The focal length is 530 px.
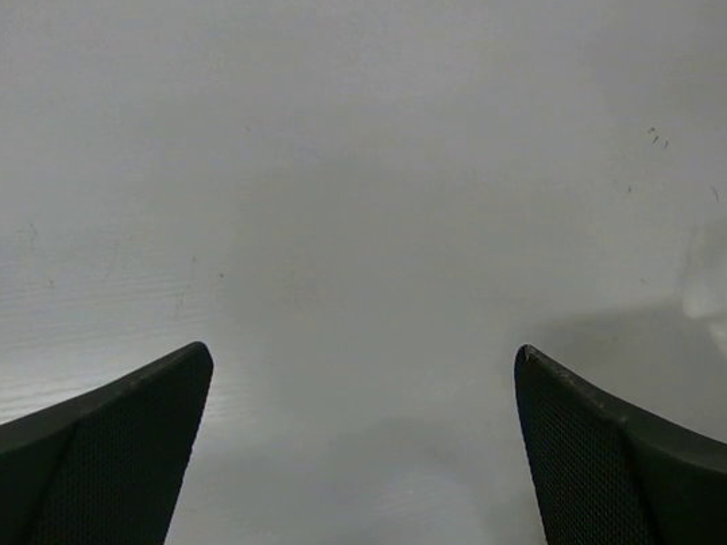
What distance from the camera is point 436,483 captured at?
0.392 meters

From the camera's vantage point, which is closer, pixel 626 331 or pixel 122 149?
pixel 122 149

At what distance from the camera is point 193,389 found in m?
0.137

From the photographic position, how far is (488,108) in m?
0.510

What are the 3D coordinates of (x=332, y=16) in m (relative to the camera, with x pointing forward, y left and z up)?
(0.491, 0.028, 0.233)

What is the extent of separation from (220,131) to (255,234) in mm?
89

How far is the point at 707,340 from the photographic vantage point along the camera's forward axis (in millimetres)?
506

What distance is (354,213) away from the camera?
0.439 metres

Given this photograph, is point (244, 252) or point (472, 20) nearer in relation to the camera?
point (244, 252)

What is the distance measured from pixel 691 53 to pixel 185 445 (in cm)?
72.3

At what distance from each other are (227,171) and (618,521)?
1.270 feet

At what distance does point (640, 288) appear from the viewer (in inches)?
19.69

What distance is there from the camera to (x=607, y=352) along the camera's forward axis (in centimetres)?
46.9

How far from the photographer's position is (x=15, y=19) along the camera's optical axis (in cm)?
40.9

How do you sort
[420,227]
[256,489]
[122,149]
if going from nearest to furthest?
1. [256,489]
2. [122,149]
3. [420,227]

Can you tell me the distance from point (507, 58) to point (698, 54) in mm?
274

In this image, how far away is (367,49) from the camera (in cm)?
49.1

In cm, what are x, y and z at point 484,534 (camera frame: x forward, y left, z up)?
(39.2, -9.3, -20.0)

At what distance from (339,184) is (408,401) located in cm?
18.4

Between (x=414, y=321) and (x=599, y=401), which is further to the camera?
(x=414, y=321)

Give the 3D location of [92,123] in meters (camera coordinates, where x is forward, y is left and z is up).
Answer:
(0.402, 0.201, 0.110)

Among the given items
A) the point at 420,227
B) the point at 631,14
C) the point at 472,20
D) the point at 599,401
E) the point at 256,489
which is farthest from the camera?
the point at 631,14

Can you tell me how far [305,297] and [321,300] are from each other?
1.3cm
